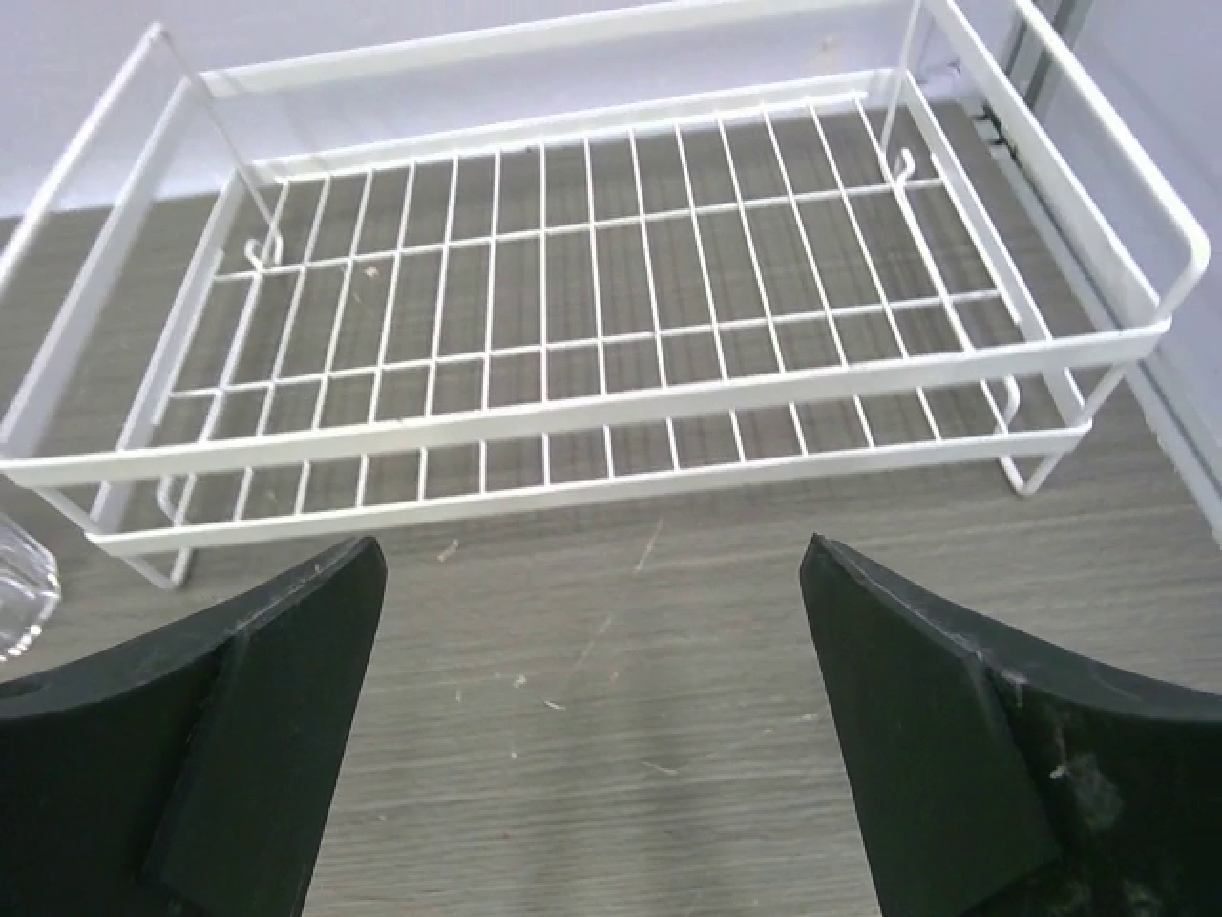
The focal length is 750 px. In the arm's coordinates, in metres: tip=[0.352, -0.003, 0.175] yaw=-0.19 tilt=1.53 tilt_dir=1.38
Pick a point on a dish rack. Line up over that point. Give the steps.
Dish rack: at (638, 323)
Where the gripper would land: (641, 781)
Gap right in the image ~ 0.008 m
Gap up in the image ~ 0.237 m
Image right, in the arm's axes = (cos(yaw), sin(yaw)) = (cos(-0.19), sin(-0.19)) = (0.982, -0.189)
Image up, in the arm's axes = (-sin(yaw), cos(yaw)) = (0.189, 0.982)
Move = gap right * image right + gap up * image up = 0.008 * (0.982, -0.189) + 0.237 * (0.189, 0.982) = (0.053, 0.231) m
New position = tip + move = (0.352, -0.003) + (0.053, 0.231) = (0.405, 0.228) m
Distance to move = sqrt(0.053**2 + 0.231**2) = 0.237 m
Lined up already (within 0.02 m)? 0.237 >= 0.02, so no
